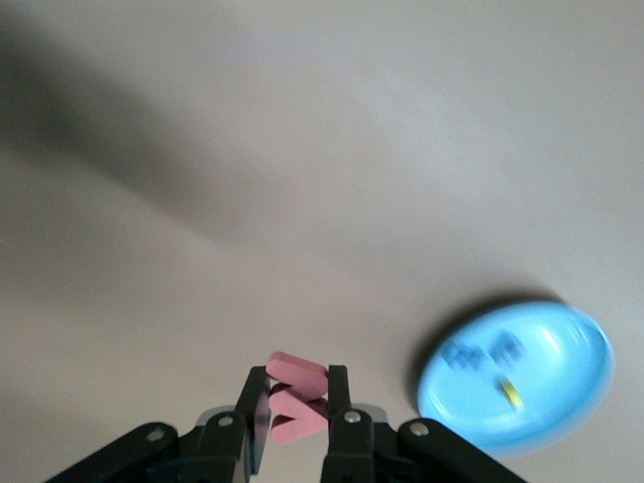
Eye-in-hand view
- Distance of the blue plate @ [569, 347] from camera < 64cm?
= yes
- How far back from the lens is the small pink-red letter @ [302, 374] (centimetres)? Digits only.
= 14.7
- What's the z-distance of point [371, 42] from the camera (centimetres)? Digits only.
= 26.7
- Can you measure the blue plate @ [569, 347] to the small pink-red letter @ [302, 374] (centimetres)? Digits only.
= 37.1
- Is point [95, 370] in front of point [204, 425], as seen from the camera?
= no
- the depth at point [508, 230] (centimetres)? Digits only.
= 34.1
